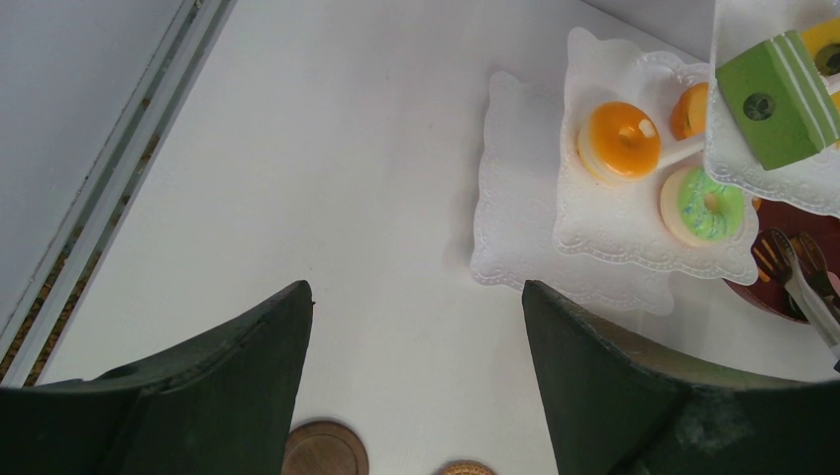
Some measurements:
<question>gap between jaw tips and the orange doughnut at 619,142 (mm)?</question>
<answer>257</answer>
